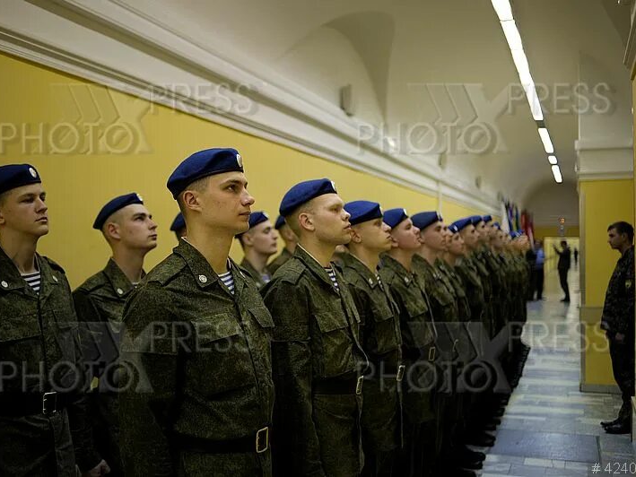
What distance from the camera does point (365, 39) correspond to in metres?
7.55

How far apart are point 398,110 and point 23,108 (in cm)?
703

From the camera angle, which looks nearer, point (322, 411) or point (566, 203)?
point (322, 411)

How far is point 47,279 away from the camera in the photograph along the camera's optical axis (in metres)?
2.79

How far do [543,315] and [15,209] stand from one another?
47.7ft

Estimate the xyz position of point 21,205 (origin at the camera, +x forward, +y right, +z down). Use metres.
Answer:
(2.71, -1.19, -0.13)

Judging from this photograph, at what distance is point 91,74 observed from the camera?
12.5 feet

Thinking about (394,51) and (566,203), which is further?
(566,203)

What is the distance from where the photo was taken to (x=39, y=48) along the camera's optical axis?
3440 millimetres

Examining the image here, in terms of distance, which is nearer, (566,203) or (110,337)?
(110,337)

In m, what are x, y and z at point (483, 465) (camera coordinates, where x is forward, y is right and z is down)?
(5.31, 1.28, 1.76)

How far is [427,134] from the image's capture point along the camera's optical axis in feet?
37.7

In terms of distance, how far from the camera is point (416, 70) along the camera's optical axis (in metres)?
8.55

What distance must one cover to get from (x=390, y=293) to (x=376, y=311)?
0.74 meters

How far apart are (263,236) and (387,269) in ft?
3.08

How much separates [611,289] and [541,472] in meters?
1.99

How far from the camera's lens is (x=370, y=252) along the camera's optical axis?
3942 millimetres

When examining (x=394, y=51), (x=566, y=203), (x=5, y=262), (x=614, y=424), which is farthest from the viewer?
(x=566, y=203)

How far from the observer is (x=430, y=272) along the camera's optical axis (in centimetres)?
531

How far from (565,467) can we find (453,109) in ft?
21.5

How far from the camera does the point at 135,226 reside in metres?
3.56

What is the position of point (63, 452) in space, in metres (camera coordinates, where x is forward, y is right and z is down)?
(2.61, -0.98, 0.82)

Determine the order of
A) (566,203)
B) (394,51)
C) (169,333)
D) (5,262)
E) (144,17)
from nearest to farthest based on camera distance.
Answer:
(169,333), (5,262), (144,17), (394,51), (566,203)
